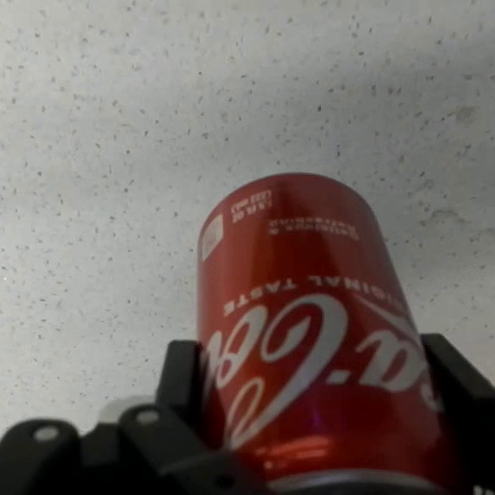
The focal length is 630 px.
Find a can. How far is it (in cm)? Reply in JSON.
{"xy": [318, 393], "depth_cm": 12.5}
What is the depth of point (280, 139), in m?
0.359
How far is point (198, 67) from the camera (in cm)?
34.0
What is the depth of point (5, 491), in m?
0.100
